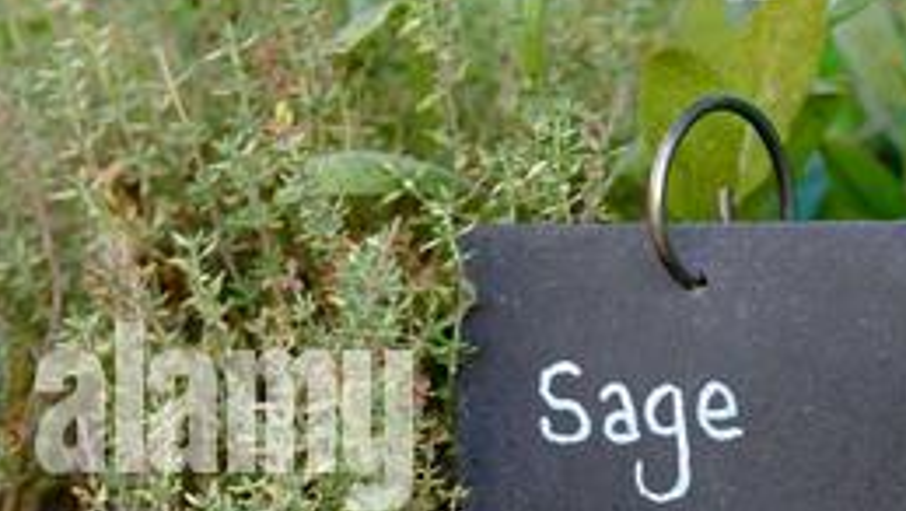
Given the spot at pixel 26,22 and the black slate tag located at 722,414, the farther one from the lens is the spot at pixel 26,22.
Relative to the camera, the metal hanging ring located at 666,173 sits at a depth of 22.8in.
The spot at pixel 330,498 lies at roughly 23.0in from the camera.
